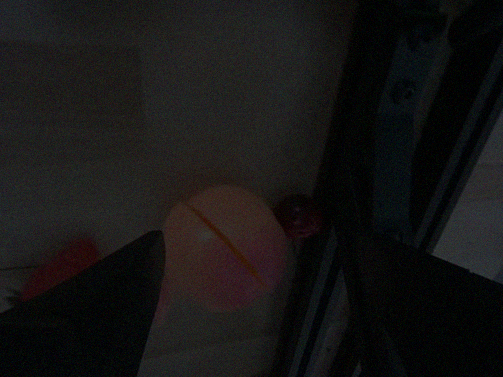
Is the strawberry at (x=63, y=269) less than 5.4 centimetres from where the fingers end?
no

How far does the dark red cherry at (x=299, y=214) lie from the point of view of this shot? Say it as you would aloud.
sixteen centimetres

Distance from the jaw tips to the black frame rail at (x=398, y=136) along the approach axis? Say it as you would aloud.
three centimetres

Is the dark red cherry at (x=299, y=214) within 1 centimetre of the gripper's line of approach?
no

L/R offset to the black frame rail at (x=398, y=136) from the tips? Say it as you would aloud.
right five centimetres

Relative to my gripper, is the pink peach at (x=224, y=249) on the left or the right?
left

